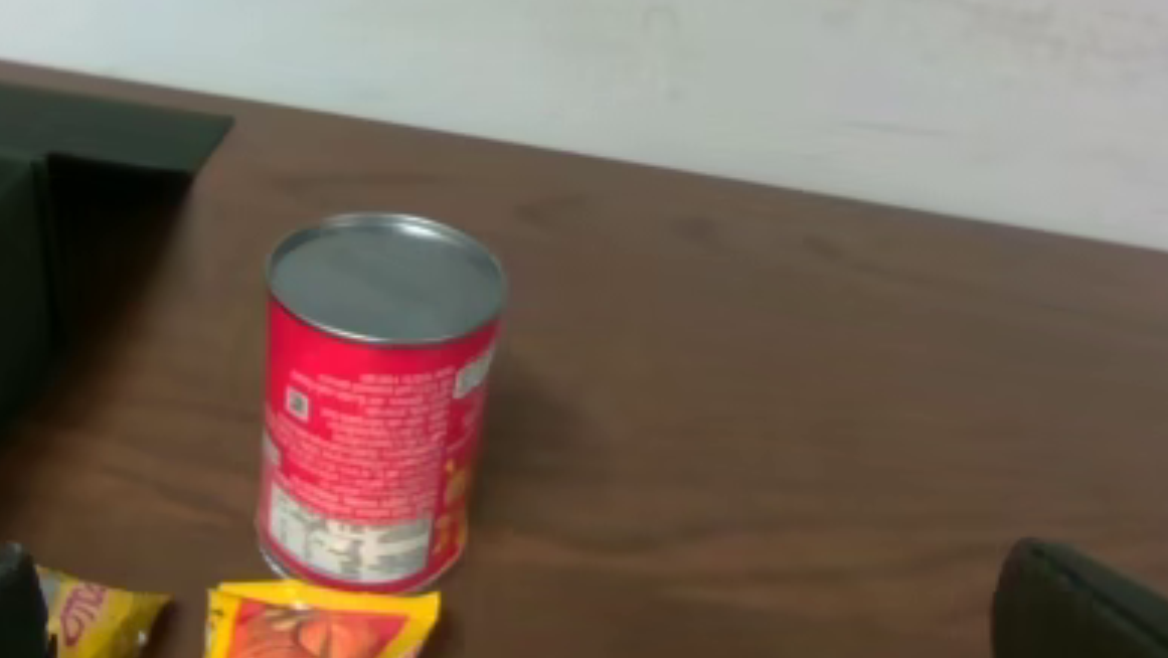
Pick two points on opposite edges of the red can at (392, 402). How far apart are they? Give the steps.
Real span ~ 6.2 cm
Endpoints: (265, 398), (482, 406)
Span in the image = sqrt((482 - 265)**2 + (406 - 398)**2) = 217 px
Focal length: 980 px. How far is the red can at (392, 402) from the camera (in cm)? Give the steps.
Distance = focal length * real span / span in the image = 980 * 6.2 / 217 = 28.0 cm
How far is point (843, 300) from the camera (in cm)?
51.5
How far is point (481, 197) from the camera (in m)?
0.554
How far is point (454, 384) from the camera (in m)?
0.271
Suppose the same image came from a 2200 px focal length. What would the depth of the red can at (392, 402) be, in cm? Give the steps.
Distance = focal length * real span / span in the image = 2200 * 6.2 / 217 = 62.9 cm
